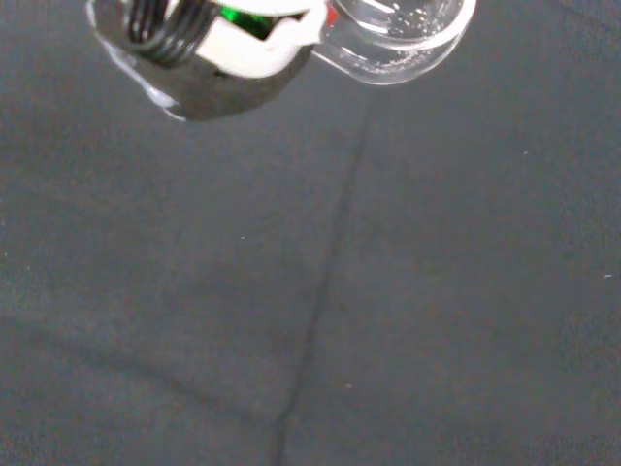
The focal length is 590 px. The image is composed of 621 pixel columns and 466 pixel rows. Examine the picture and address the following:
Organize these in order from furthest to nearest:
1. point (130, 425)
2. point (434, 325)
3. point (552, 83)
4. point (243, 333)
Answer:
point (552, 83) > point (434, 325) > point (243, 333) > point (130, 425)

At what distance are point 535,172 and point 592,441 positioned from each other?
173 mm

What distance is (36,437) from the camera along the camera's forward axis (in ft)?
0.792

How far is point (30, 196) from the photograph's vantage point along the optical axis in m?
0.286

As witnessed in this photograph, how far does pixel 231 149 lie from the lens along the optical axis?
33.4cm

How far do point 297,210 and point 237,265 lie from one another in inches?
1.96

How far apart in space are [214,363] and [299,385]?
0.042m

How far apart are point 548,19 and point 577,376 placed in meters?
0.299

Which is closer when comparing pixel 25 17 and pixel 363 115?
pixel 25 17

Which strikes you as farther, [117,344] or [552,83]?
[552,83]

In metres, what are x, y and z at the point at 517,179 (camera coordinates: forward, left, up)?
(0.395, -0.135, 0.036)

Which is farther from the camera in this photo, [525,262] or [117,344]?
[525,262]

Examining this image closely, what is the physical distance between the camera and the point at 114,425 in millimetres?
252

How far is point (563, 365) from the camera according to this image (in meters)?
0.338

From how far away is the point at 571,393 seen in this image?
33.2 centimetres

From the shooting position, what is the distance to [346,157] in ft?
1.174

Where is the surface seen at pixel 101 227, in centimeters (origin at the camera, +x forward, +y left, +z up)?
(29.0, 10.3, 0.3)

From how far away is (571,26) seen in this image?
0.493 m

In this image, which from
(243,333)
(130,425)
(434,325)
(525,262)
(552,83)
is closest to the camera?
(130,425)

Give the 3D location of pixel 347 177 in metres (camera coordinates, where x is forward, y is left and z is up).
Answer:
(0.351, -0.021, 0.034)

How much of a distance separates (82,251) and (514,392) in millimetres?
233

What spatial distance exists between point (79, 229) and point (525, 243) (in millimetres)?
259

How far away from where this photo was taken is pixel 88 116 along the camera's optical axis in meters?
0.315
